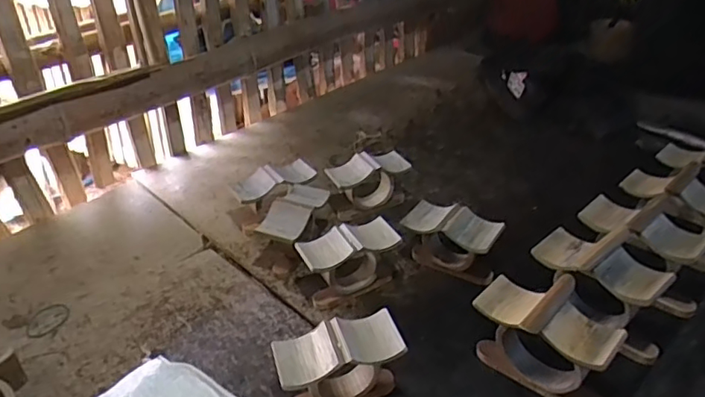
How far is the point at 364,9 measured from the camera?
44.35 inches

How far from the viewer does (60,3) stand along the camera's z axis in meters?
0.750

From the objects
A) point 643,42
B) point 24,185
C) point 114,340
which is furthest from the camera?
point 643,42

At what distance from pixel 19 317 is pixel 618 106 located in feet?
3.305

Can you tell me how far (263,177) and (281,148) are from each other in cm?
23.6

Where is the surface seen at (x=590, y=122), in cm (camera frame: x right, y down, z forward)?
(42.5, -13.5, 98.4)

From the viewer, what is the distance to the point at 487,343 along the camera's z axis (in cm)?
55.0

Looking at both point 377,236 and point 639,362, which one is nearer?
point 639,362

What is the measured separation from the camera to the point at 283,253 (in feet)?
2.328

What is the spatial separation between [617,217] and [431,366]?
264 mm

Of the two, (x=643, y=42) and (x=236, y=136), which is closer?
(x=236, y=136)

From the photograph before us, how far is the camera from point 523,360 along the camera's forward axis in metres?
0.526

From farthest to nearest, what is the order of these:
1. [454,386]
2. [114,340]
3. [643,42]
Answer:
[643,42]
[114,340]
[454,386]

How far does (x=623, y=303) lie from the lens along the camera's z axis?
517mm

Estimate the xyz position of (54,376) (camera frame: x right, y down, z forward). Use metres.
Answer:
(-0.308, 0.184, 0.570)

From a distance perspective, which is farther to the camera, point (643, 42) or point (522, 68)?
point (643, 42)

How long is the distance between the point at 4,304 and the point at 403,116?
2.346 ft

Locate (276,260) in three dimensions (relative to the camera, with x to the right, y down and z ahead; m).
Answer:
(-0.096, 0.079, 0.700)

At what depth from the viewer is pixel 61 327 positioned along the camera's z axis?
63.3 cm

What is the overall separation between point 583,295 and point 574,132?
0.482 metres

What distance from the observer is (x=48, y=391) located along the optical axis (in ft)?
1.822

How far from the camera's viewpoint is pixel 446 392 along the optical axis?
53.2 cm

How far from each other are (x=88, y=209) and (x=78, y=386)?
1.109ft
